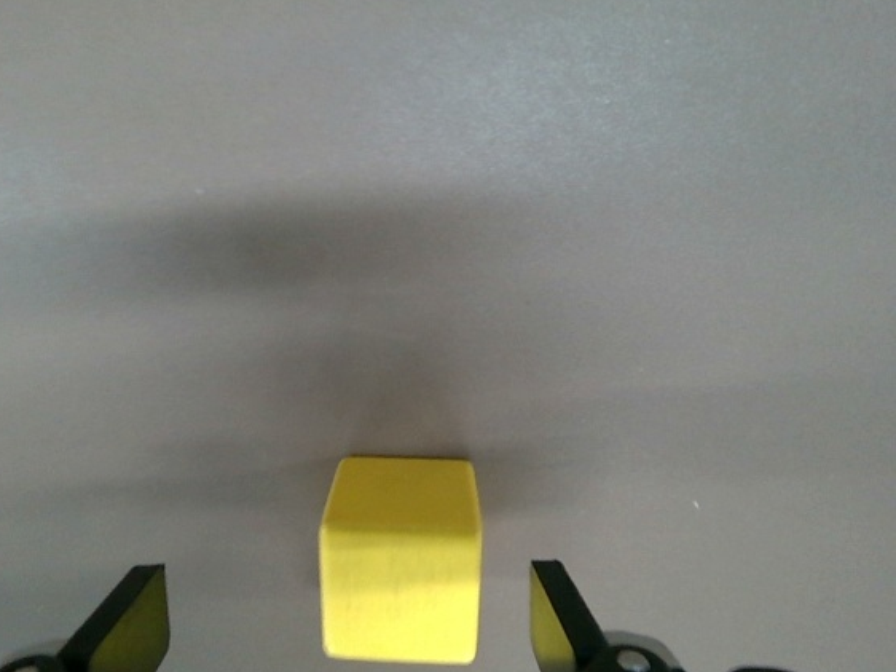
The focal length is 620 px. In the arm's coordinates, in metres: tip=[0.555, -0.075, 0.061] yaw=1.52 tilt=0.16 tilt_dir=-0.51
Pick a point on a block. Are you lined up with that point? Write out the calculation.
Block: pixel (402, 559)
Spot straight below the gripper: (362, 508)
Error right in the picture ≈ 0.014 m
Error up in the picture ≈ -0.011 m
Picture right, in the arm's axes = (cos(yaw), sin(yaw)) = (cos(1.52), sin(1.52)) = (0.051, 0.999)
Picture up, in the arm's axes = (-sin(yaw), cos(yaw)) = (-0.999, 0.051)
Move = error right × picture right + error up × picture up = 0.014 × (0.051, 0.999) + (-0.011) × (-0.999, 0.051) = (0.012, 0.013) m
Target = tip + move = (0.555, -0.075) + (0.012, 0.013) = (0.567, -0.062) m
Distance to move = √(0.012² + 0.013²) = 0.018 m
Lined up (within 0.02 m)? 0.018 < 0.02, so yes
